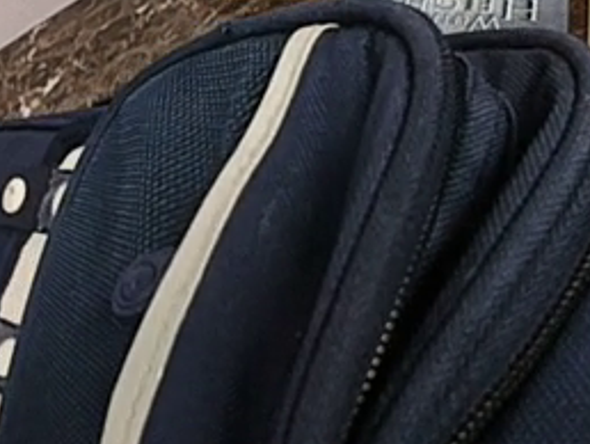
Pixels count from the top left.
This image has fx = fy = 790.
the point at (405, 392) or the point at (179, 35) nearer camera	The point at (405, 392)
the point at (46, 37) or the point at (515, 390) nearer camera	The point at (515, 390)
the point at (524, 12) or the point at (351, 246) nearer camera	The point at (351, 246)
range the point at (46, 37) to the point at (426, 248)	0.569 m
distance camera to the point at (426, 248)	0.099 m
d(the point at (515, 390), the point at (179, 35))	0.506 m
